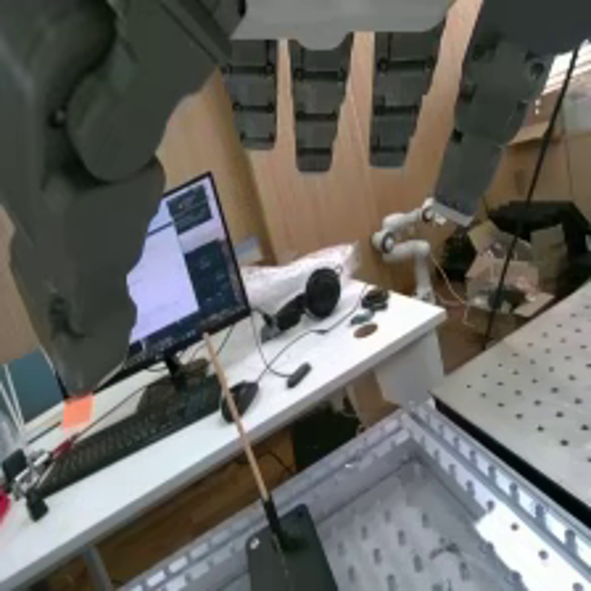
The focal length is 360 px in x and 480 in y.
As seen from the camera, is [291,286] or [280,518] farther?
[291,286]

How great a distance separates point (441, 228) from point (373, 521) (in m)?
3.01

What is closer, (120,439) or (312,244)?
(120,439)

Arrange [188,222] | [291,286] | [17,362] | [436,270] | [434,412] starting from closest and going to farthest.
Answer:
[434,412], [188,222], [291,286], [17,362], [436,270]

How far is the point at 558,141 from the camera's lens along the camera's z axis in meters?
2.74

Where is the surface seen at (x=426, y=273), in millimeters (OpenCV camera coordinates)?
(964, -122, 2750)

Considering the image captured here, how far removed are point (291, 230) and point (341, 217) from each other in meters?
0.40

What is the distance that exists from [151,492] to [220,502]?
1247mm

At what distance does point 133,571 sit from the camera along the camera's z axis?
162.0cm

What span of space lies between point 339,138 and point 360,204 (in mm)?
399

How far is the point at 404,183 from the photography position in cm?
291.1

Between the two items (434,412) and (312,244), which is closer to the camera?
(434,412)

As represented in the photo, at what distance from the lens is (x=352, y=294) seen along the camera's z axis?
1125 mm

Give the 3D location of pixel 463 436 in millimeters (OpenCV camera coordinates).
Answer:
(173, 114, 381)

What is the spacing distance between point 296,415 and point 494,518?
1.571ft

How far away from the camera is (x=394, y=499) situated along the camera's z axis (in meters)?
0.35

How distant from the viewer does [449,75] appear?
2.96 m

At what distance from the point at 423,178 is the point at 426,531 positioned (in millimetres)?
2941

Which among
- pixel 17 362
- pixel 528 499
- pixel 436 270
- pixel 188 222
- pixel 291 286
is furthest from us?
pixel 436 270

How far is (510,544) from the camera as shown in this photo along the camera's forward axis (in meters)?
0.28

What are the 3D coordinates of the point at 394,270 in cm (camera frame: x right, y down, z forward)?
(75.3, -14.3, 286.8)

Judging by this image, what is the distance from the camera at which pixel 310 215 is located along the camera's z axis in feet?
8.59

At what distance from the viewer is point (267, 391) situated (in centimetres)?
80.7
